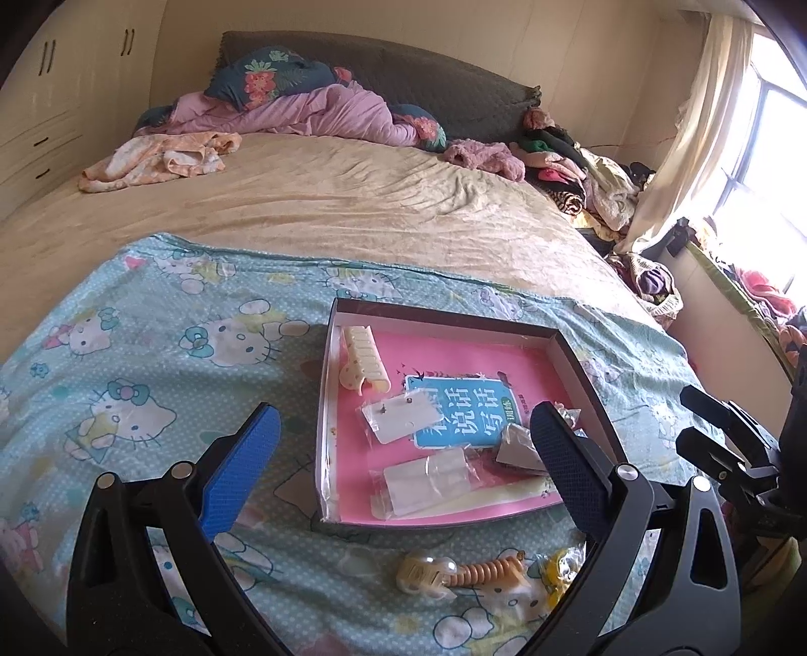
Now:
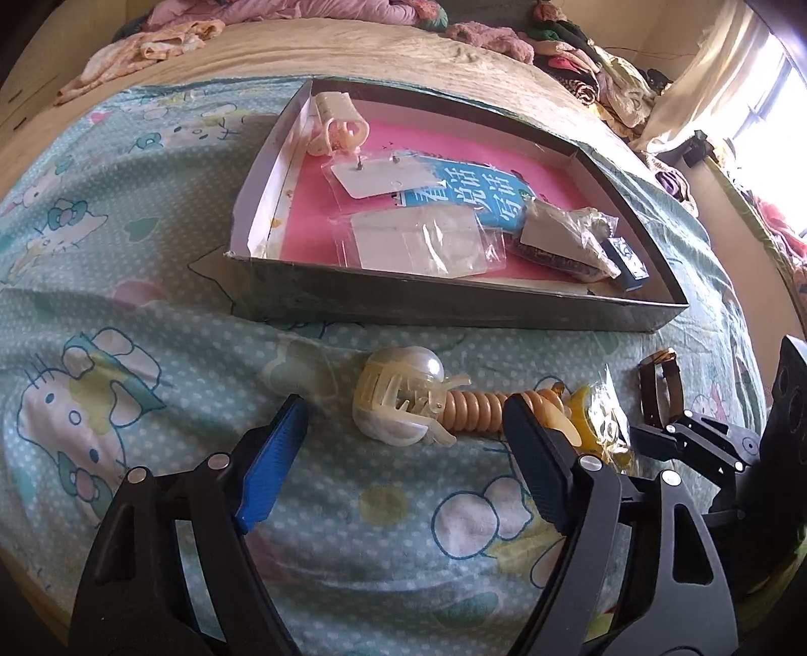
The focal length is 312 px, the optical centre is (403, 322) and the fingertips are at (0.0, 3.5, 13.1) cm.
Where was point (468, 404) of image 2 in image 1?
[458, 574]
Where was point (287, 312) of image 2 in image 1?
[347, 530]
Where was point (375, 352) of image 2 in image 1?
[409, 552]
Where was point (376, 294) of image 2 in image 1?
[404, 529]
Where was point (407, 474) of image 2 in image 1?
[420, 608]
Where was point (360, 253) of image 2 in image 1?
[391, 496]
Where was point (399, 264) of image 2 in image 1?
[415, 499]
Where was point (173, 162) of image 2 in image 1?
[231, 382]
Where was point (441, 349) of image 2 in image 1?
[438, 543]
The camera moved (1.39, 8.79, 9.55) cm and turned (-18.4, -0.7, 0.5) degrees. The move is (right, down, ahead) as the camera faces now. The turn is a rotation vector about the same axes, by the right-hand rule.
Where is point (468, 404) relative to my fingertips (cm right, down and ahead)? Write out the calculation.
Same point in image 1: (458, 574)
Lens distortion: too large to triangulate
Estimated depth ≈ 12.2 cm
Right of the camera ≈ 2.7 cm
Down from the camera ≈ 3.4 cm
From the fingertips = (right, down, depth) - fingertips = (2.7, 3.4, 12.2) - (0.0, 3.5, 13.1) = (2.7, -0.1, -0.9) cm
Between the fingers? maybe
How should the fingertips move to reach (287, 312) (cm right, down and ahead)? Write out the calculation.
Same point in image 1: (347, 530)
Lens distortion: too large to triangulate
Estimated depth ≈ 12.0 cm
Right of the camera ≈ -4.7 cm
Down from the camera ≈ -0.4 cm
From the fingertips = (right, down, depth) - fingertips = (-4.7, -0.4, 12.0) - (0.0, 3.5, 13.1) = (-4.7, -3.9, -1.1) cm
Between the fingers? no
